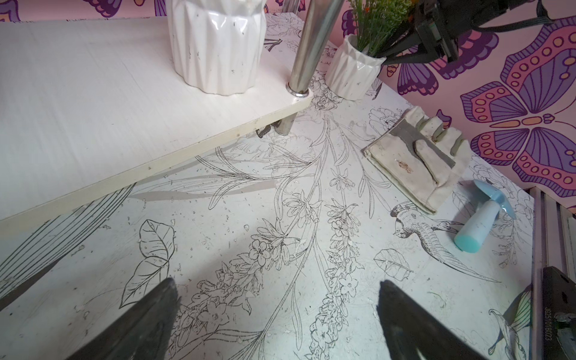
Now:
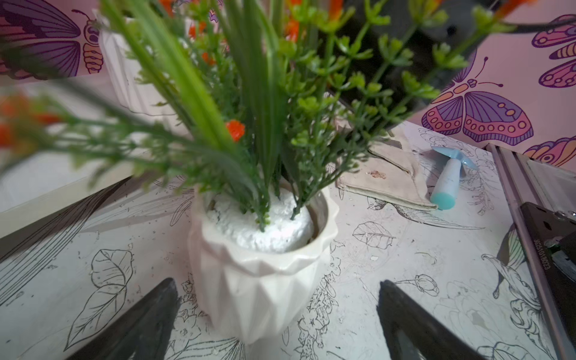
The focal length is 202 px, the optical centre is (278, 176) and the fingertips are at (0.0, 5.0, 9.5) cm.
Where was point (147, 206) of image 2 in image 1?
[189, 182]
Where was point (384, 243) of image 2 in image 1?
[401, 275]
